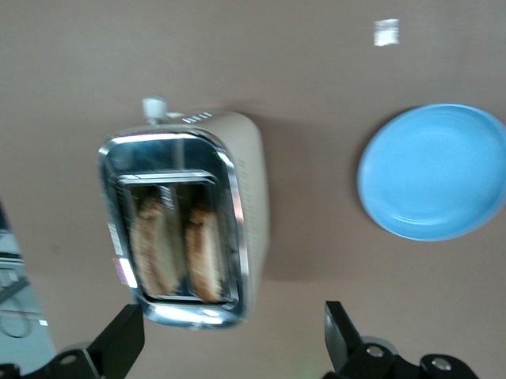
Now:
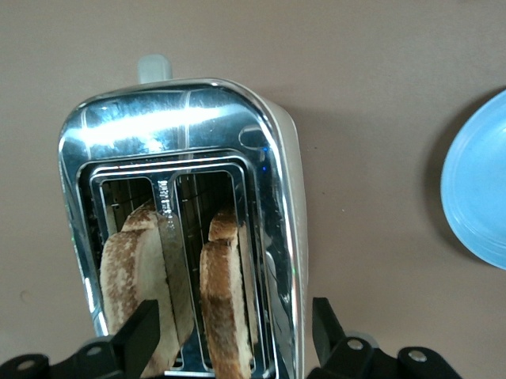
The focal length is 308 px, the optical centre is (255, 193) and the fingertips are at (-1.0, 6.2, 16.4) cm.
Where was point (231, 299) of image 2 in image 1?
[205, 255]
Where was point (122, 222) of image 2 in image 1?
[141, 210]
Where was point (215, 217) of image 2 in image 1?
[198, 208]
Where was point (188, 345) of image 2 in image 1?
[183, 282]
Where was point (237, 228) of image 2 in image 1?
[210, 215]
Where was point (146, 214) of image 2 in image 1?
[157, 207]
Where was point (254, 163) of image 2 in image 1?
[219, 179]
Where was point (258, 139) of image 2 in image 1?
[221, 166]
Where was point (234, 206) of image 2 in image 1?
[209, 202]
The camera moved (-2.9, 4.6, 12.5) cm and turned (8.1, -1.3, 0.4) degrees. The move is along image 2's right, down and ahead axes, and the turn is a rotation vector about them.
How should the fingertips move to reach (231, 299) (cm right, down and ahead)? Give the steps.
In image 1: (205, 255)
Lens distortion: small, but the parallax is too slight for a reliable depth
Depth by eye ≈ 16.6 cm
Right of the camera = (x - centre x) · depth / focal length = (231 - 255) · 16.6 / 308 = -1.3 cm
Down from the camera = (y - centre y) · depth / focal length = (299 - 193) · 16.6 / 308 = 5.7 cm
Offset = (right, down, depth) - fingertips = (-1.3, 5.7, 16.6) - (-1.0, 6.2, 16.4) = (-0.3, -0.5, 0.2) cm
Would the fingertips close on that exact spot? yes
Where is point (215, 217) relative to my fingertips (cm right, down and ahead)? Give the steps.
In image 1: (198, 208)
Lens distortion: small
Corrected for the turn = (198, 208) rotated by (-8.1, 1.3, -0.4) degrees = (205, 252)
Parallax in y = 252 - 217 = 35 px
Pixels from centre = 252 - 193 = 59 px
Depth = (focal length · move down - pixels from centre · move ahead) / parallax = (308 · 4.6 - 59 · 12.5) / 35 = (1416.8 - 737.5) / 35 = 679.3 / 35 = 19.4 cm
Right of the camera = (x - centre x) · depth / focal length = (215 - 255) · 19.4 / 308 = -2.5 cm
Down from the camera = (y - centre y) · depth / focal length = (217 - 193) · 19.4 / 308 = 1.5 cm
Offset = (right, down, depth) - fingertips = (-2.5, 1.5, 19.4) - (-1.0, 6.2, 16.4) = (-1.5, -4.7, 3.0) cm
Would the fingertips close on that exact spot? no
